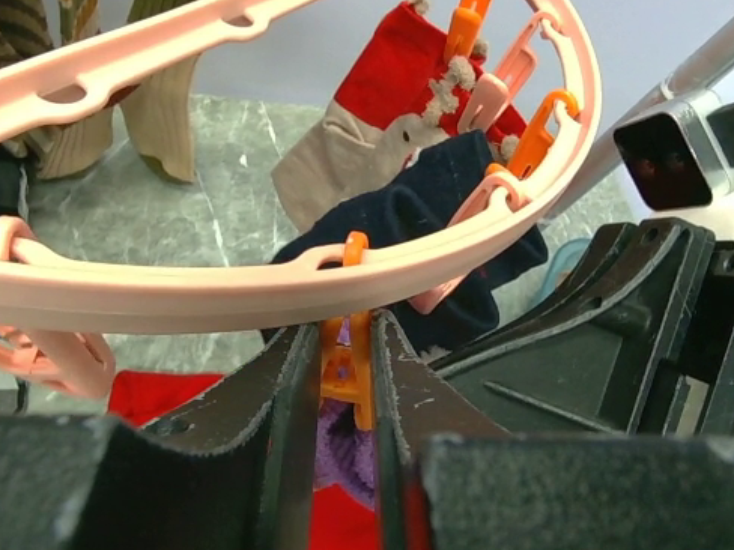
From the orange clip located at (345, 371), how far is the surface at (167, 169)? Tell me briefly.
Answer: About 0.501 metres apart.
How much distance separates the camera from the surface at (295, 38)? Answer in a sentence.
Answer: It's roughly 0.637 metres from the lens.
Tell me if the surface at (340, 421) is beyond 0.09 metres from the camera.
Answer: Yes.
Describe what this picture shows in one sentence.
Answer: A black robot gripper reaches toward a clip on a pink plastic hanging dryer, with socks hanging from it above a grey-green marbled surface.
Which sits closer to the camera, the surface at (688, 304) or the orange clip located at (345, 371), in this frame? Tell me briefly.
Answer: Closer: the orange clip located at (345, 371)
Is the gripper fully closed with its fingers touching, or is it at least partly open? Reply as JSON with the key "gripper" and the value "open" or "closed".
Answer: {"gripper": "open"}
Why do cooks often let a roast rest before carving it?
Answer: Resting helps the meat hold on to more of its juices when it is cut.
